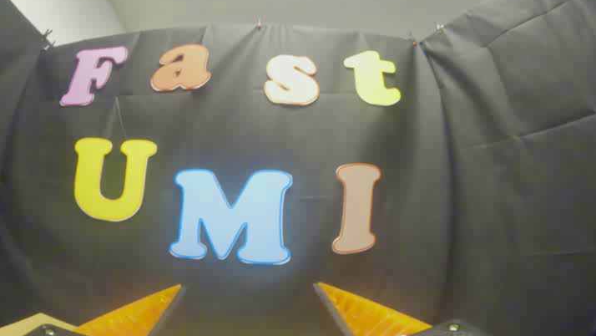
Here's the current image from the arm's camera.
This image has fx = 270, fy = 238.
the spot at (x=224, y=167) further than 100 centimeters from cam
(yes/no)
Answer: No.
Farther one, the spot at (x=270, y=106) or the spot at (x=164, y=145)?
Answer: The spot at (x=270, y=106).
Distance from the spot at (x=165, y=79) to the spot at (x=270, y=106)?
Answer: 44.8 centimeters.
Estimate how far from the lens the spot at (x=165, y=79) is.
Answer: 91.4 centimeters.
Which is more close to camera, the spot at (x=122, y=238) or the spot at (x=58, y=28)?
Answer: The spot at (x=122, y=238).
